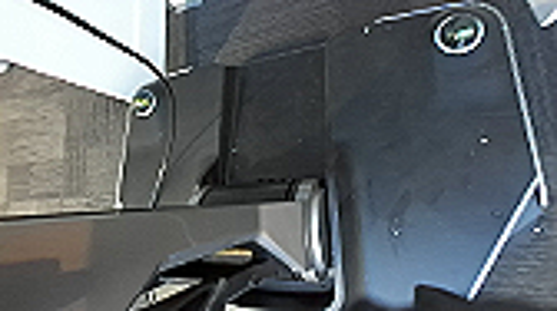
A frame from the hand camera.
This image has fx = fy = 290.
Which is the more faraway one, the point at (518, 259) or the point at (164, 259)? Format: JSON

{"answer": "point at (518, 259)"}

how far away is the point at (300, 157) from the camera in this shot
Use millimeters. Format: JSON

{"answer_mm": 465}

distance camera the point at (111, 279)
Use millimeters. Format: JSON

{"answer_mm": 122}

